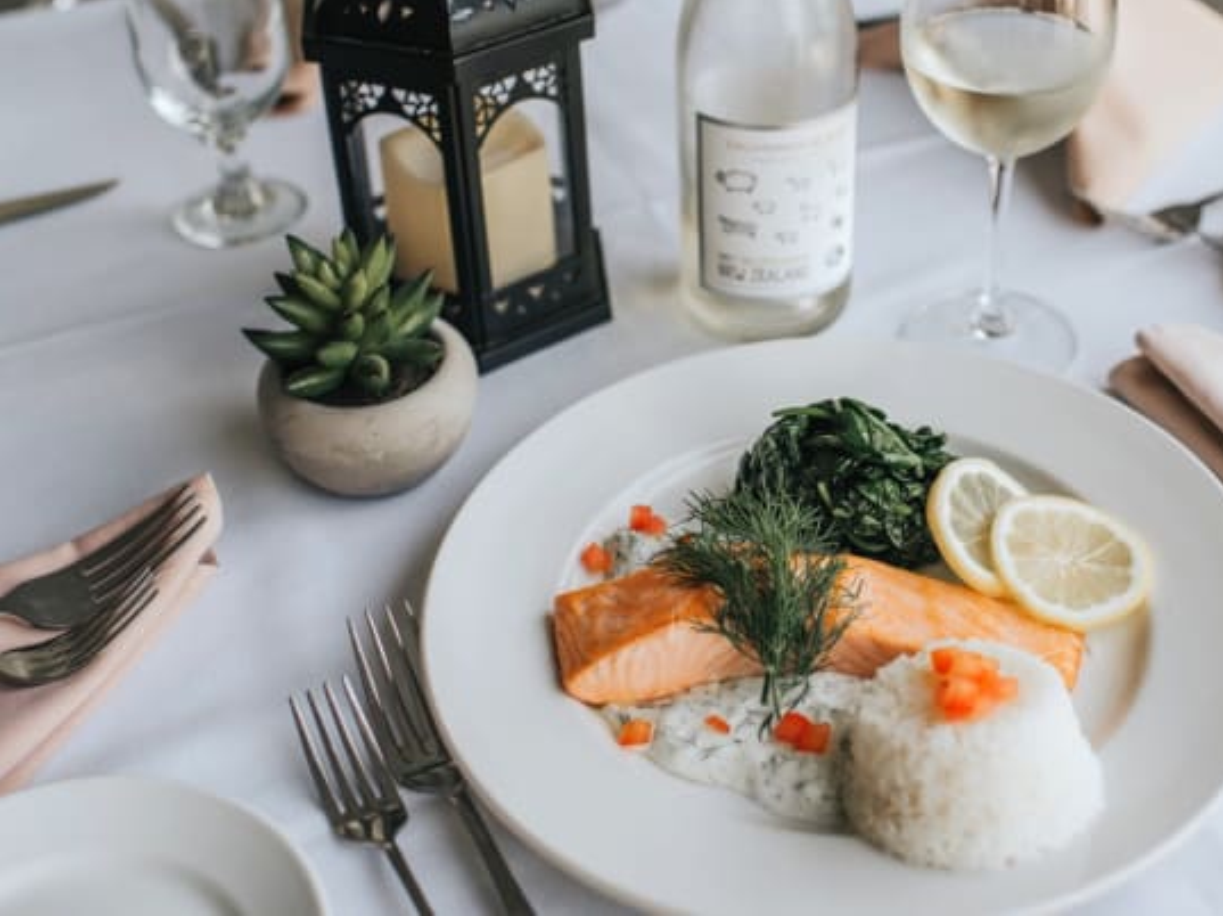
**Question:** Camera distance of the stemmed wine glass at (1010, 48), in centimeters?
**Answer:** 86 cm.

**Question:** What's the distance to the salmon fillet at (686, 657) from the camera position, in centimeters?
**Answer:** 74 cm.

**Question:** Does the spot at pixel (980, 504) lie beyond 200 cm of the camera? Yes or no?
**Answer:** No.

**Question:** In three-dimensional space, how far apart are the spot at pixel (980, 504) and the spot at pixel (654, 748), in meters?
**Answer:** 0.15 m.

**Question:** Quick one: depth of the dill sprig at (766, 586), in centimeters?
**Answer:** 74 cm.

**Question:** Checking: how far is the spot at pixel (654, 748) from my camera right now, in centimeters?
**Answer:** 72 cm.

